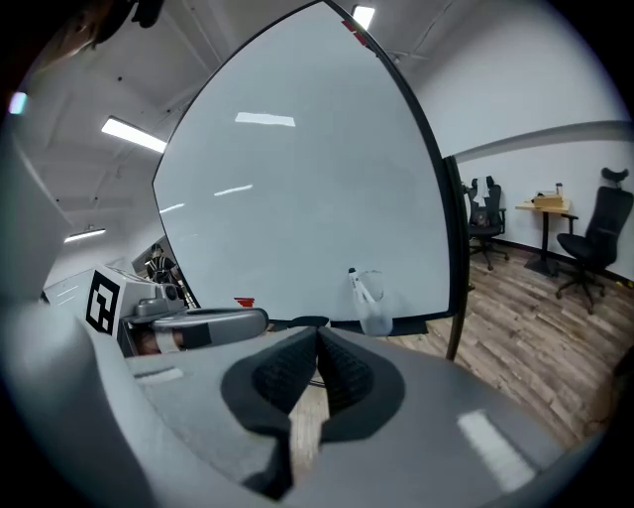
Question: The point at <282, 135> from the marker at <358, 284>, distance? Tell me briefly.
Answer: Around 36.9 cm.

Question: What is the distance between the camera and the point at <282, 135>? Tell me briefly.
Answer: It's roughly 27.6 cm from the lens.

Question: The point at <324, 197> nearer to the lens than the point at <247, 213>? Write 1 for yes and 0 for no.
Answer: 1

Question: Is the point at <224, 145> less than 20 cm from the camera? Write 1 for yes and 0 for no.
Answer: 0

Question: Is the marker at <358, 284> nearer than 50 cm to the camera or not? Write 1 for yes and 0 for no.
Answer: 1

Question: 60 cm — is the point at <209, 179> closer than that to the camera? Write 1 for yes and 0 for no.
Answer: 1

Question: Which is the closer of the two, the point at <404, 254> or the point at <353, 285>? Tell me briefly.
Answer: The point at <404, 254> is closer.

